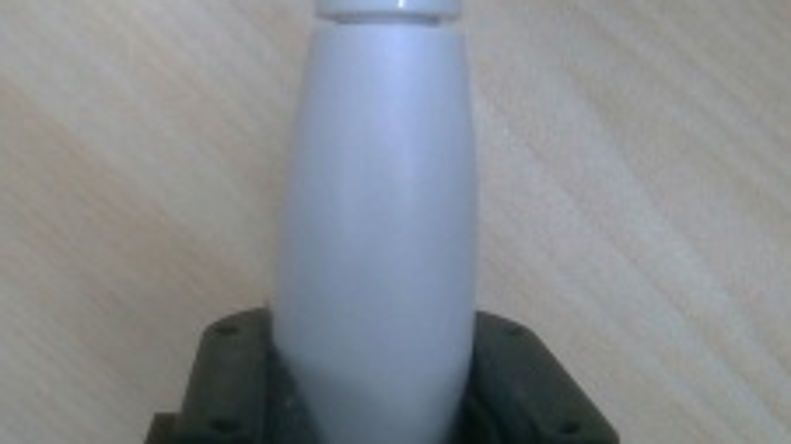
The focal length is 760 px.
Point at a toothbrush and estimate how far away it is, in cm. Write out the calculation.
Location: (376, 274)
Edges: (274, 316), (470, 319)
Apparent size = √((470 − 274)² + (319 − 316)²) = 196 px
Real size ≈ 2.3 cm
Depth = focal length × real size ÷ apparent size = 760 × 2.3 ÷ 196 = 8.9 cm
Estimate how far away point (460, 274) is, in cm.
8.7
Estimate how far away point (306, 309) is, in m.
0.087
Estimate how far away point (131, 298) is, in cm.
14.3
